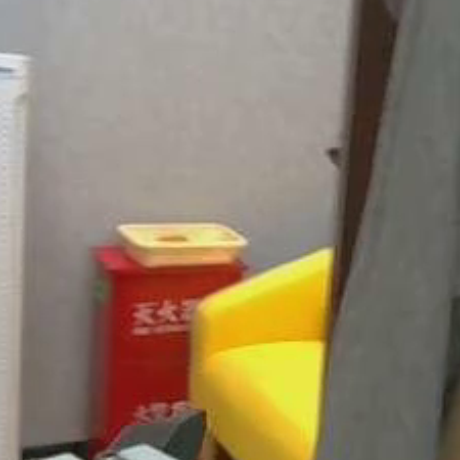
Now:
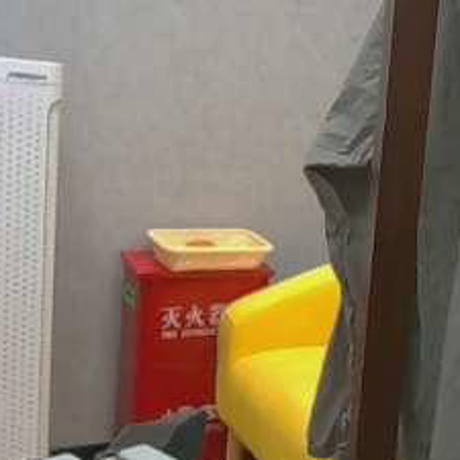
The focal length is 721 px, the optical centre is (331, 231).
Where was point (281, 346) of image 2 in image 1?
[256, 342]
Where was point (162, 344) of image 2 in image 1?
[134, 341]
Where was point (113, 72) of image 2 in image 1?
[83, 65]
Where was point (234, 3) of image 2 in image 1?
out of view
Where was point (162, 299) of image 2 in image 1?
[133, 295]
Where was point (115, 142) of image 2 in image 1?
[86, 136]
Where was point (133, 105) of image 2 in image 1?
[104, 99]
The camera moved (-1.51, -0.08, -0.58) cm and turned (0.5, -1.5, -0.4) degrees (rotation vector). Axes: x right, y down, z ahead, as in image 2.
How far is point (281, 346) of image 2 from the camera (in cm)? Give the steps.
Same point in image 1: (256, 342)
Lens distortion: small
Without the rotation = (256, 342) rotated by (-0.5, 1.5, 0.4) degrees = (274, 348)
Shift in x = 274 - 281 = -7 px, too small to triangulate
Estimated depth ≈ 135.1 cm
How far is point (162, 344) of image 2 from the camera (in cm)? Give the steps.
Same point in image 1: (134, 341)
Lens distortion: small
Without the rotation = (134, 341) rotated by (-0.5, 1.5, 0.4) degrees = (153, 345)
Shift in x = 153 - 162 = -9 px, too small to triangulate
Estimated depth ≈ 139.0 cm
